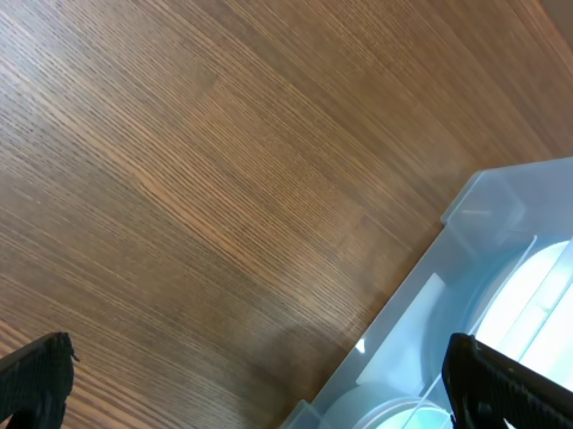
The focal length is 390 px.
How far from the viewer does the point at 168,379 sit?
0.283 meters

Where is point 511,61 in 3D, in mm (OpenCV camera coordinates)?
(218, -149, 389)

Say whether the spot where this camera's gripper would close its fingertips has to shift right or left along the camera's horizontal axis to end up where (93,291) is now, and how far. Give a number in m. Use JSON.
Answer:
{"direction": "left", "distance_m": 0.126}

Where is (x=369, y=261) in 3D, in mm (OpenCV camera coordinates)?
(72, 41, 343)

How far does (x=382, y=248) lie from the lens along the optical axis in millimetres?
347

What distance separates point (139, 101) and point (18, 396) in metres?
0.226

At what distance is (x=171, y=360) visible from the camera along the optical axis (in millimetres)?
282

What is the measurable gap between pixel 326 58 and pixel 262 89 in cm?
6.2

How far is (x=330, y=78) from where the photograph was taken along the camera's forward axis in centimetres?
31.6

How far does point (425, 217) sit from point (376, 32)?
0.167 metres

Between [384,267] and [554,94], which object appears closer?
[384,267]

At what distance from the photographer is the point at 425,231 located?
365 millimetres

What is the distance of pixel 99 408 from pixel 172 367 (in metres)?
0.056

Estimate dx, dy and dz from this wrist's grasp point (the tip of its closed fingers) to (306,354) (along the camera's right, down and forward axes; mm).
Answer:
(23, 84, 231)

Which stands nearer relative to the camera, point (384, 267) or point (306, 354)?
point (306, 354)

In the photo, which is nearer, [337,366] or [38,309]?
[38,309]

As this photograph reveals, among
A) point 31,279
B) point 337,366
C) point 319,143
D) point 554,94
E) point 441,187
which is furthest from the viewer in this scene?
point 554,94

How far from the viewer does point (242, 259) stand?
298mm

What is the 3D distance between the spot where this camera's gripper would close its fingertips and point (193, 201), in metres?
0.200

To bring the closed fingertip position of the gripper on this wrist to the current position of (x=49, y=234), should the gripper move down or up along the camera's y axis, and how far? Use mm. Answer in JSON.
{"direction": "up", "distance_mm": 21}

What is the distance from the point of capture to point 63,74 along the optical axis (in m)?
0.242

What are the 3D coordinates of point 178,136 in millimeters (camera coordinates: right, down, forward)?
(-78, -56, 273)

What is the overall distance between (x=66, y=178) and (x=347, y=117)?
21.9cm

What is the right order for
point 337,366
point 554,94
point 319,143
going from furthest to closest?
point 554,94 → point 337,366 → point 319,143

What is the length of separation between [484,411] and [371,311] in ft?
0.887

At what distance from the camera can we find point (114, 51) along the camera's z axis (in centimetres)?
25.3

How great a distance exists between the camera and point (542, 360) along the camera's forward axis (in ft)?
1.274
